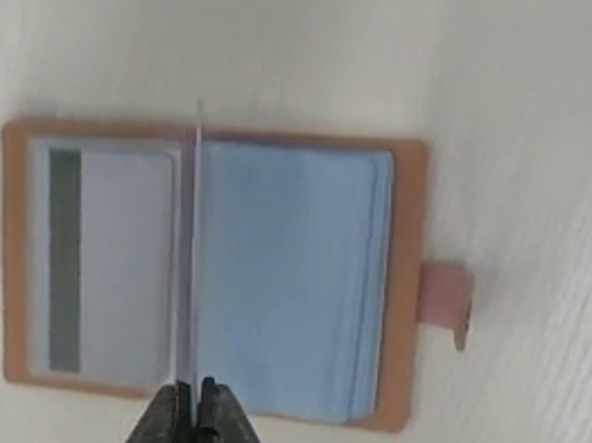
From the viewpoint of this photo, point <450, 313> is 12 in away.
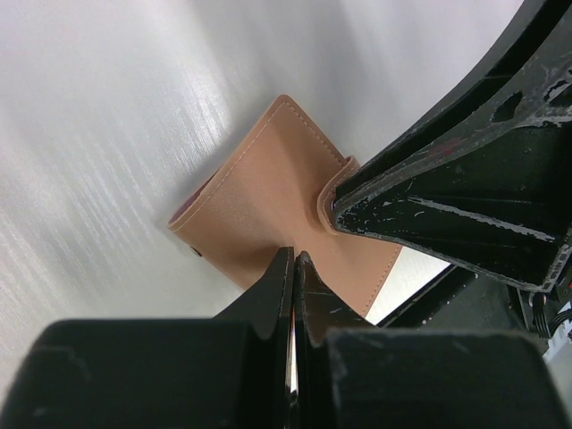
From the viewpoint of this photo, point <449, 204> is 5 in away.
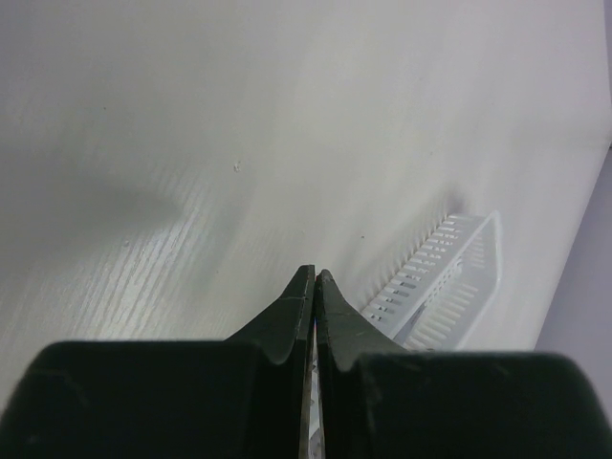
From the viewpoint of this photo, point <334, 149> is 9 in away.
